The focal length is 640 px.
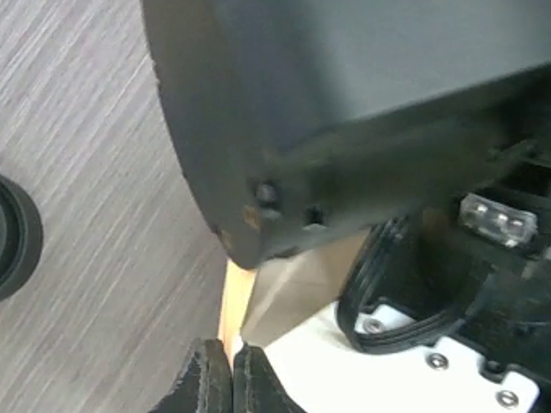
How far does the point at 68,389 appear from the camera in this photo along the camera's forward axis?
396 millimetres

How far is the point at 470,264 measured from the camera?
16.8 cm

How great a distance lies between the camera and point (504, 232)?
0.16 meters

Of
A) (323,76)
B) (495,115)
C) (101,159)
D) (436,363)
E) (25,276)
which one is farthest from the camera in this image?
(101,159)

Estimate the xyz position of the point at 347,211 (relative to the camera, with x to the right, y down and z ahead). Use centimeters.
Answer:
(1.2, 0.1, 11.1)

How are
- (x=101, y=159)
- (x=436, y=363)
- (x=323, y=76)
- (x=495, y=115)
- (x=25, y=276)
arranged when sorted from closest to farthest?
(x=323, y=76)
(x=495, y=115)
(x=436, y=363)
(x=25, y=276)
(x=101, y=159)

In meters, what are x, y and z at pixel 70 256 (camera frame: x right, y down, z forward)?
(-0.134, 0.033, 0.409)

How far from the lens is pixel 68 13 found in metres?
0.43

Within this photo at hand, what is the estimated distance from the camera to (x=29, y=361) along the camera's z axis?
0.40m

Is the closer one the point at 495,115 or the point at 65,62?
the point at 495,115

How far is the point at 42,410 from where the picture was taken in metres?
0.39

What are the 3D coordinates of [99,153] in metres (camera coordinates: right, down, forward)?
(-0.116, -0.035, 0.420)

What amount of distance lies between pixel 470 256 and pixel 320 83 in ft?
0.33

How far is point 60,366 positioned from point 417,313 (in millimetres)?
289

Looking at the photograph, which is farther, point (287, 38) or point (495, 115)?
point (495, 115)

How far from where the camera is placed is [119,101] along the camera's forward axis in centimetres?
42.7

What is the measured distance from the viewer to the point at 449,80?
0.280 feet

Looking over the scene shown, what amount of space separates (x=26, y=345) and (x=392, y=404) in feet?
1.00

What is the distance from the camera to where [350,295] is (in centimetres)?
18.3

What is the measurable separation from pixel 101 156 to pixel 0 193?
2.78 inches

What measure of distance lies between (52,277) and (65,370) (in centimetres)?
6.1

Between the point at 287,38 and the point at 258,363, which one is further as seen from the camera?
the point at 258,363
